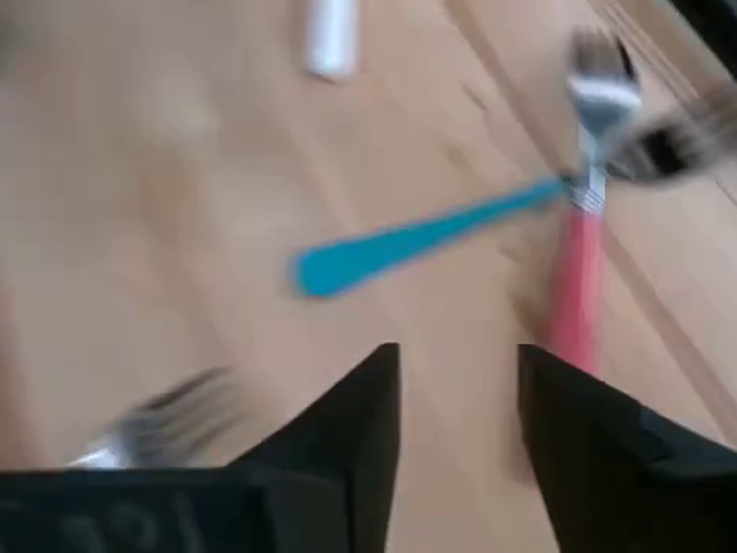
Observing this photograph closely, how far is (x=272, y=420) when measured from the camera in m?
0.178

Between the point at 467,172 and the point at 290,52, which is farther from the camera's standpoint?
the point at 290,52

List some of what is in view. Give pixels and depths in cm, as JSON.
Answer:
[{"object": "red fork", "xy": [578, 284], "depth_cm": 16.9}, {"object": "teal fork", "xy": [424, 237], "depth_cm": 19.0}]

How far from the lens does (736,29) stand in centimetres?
19.3

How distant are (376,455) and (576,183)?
15.5 cm

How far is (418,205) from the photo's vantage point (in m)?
0.195

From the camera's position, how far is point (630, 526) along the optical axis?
0.058 m

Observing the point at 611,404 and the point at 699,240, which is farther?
the point at 699,240

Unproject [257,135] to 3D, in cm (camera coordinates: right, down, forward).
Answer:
(-4.6, -5.9, 21.2)

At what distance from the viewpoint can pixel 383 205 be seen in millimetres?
197

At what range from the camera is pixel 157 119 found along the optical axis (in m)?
0.220

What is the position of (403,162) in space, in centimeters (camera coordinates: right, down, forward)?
(1.4, -4.6, 20.1)

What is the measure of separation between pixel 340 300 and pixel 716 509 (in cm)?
15.1

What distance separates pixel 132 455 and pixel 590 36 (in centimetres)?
24.6

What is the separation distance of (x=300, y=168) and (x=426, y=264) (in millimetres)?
66

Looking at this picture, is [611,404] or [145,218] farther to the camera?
[145,218]

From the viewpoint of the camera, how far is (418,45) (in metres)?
0.217

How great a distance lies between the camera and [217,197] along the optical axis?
206mm
